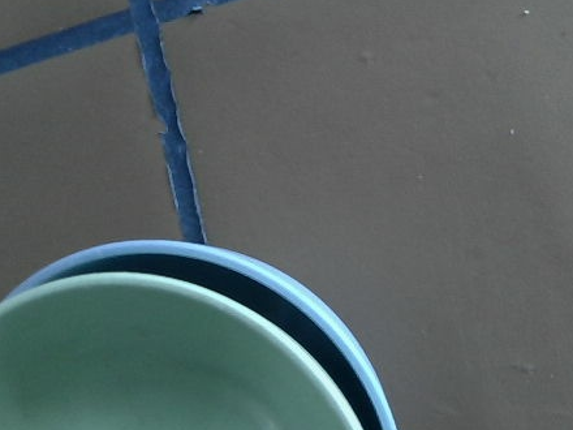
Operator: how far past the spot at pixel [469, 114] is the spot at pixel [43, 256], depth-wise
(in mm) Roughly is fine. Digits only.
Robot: 33
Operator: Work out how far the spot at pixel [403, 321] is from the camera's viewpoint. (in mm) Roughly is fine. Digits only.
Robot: 221
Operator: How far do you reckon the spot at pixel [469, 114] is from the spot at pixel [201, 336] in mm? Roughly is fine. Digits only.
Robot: 123
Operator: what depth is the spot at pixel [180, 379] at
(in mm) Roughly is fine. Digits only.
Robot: 197
